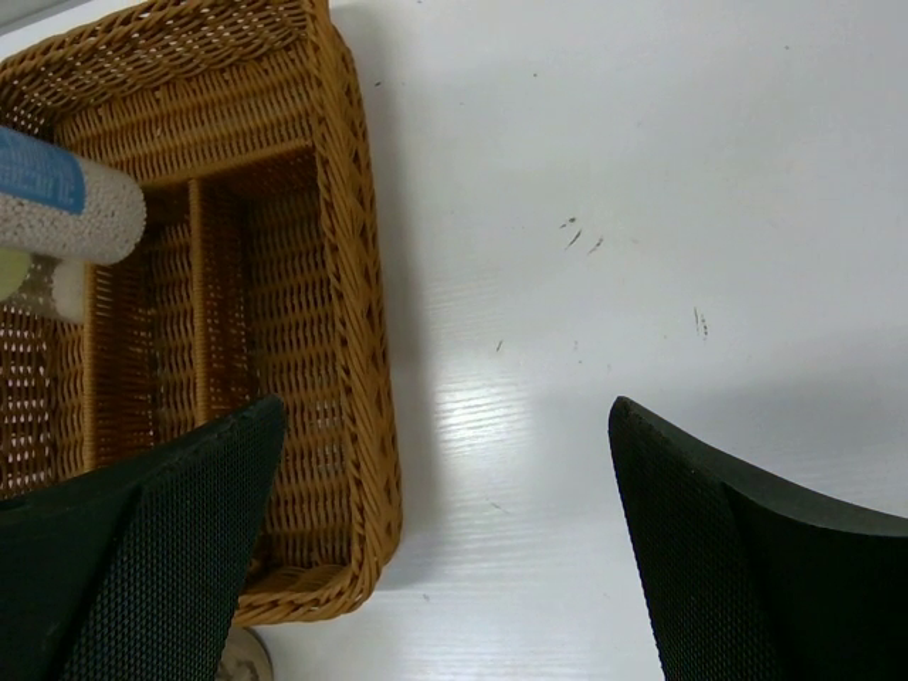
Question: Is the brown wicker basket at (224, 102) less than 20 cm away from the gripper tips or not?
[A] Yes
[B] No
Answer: B

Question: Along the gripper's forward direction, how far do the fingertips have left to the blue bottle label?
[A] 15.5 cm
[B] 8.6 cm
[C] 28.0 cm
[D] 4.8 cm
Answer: A

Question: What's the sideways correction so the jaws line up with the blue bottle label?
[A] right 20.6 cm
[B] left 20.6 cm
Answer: B

